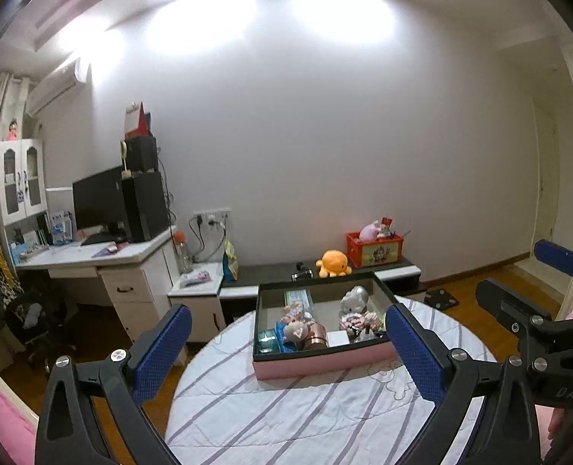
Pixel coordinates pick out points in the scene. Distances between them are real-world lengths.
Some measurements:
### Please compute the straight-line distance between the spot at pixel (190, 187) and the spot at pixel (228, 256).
50.1 cm.

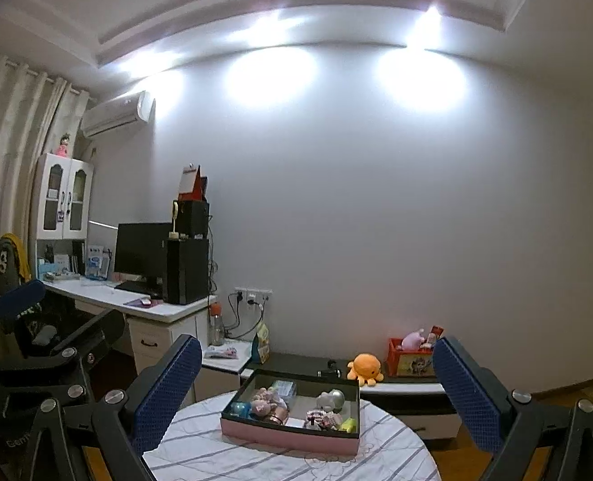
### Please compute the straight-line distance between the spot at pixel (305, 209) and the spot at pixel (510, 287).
140.7 cm.

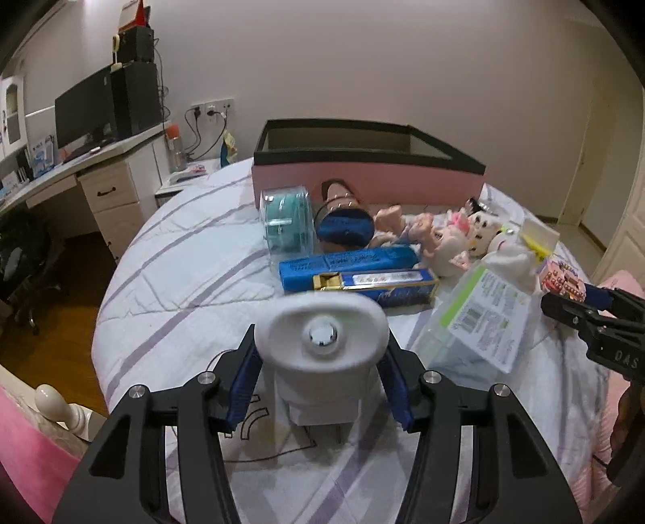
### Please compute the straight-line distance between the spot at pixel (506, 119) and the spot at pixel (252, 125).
181.9 cm.

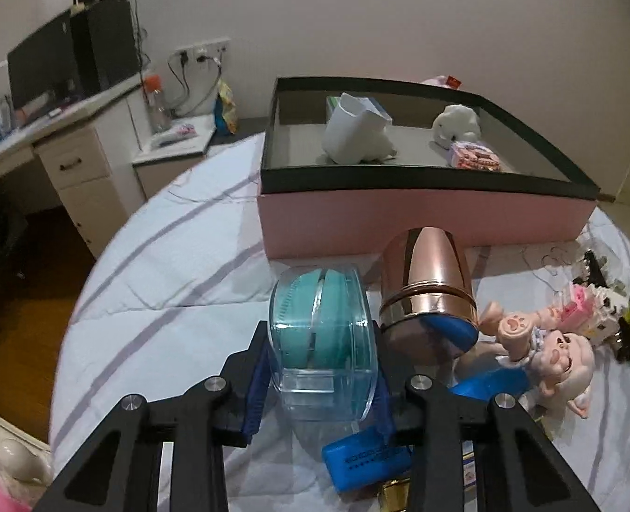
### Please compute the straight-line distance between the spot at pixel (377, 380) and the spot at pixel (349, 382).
0.9 cm.

